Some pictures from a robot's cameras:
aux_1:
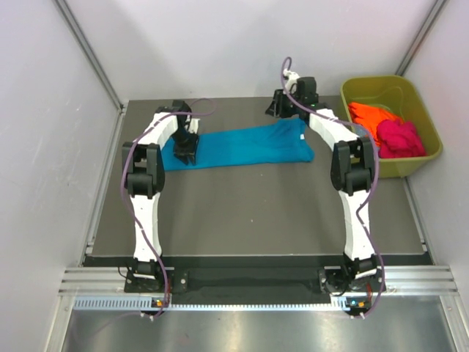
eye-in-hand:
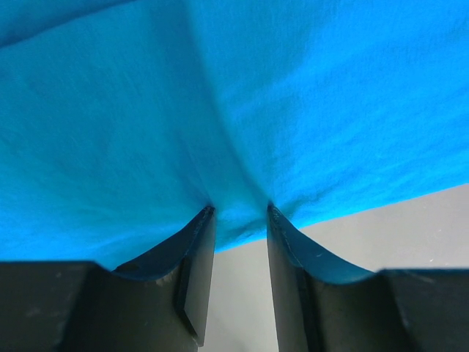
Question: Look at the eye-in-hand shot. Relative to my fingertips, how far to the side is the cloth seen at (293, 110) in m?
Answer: 0.020 m right or so.

